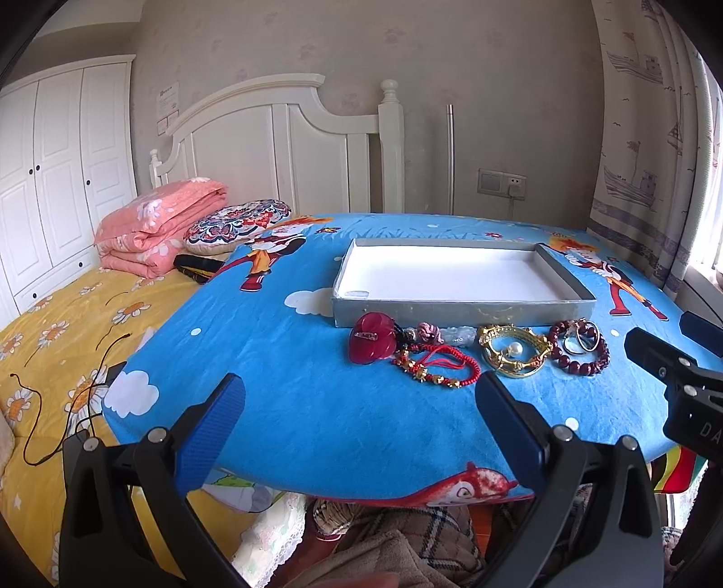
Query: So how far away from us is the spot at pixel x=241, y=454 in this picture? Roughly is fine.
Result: Approx. 15 cm.
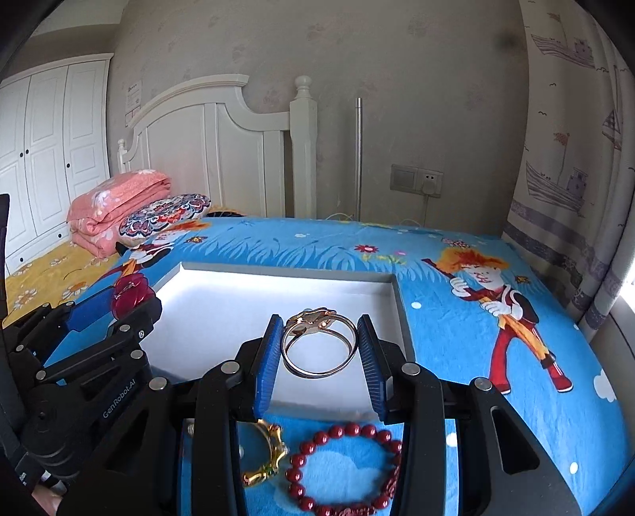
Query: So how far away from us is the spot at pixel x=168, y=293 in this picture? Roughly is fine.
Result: Approx. 27 cm.
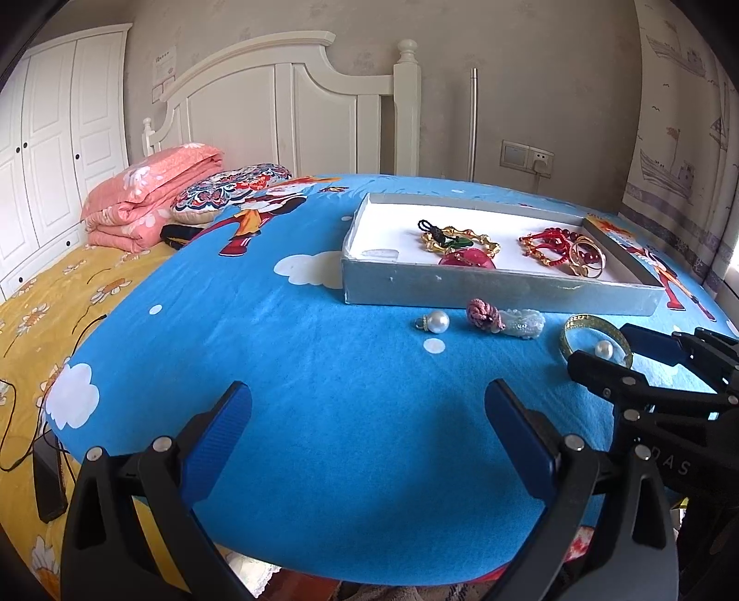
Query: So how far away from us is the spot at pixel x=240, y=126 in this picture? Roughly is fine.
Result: Approx. 90 cm.
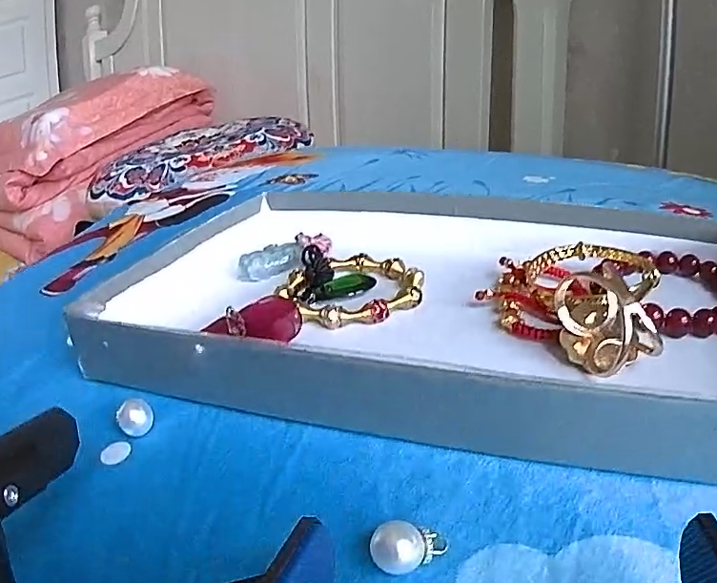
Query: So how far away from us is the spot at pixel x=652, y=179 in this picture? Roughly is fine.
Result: Approx. 45 cm.
